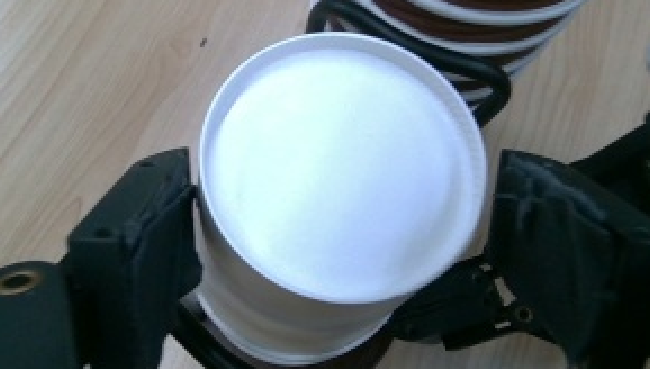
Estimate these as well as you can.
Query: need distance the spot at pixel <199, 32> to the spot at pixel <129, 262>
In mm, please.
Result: 246mm.
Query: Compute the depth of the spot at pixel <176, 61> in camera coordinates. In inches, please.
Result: 11.0in.
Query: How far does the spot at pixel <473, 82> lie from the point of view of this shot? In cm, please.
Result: 15.9cm.
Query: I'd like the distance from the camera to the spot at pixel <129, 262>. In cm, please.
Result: 7.0cm.
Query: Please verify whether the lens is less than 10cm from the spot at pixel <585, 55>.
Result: No.
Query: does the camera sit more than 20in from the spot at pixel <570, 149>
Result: No.
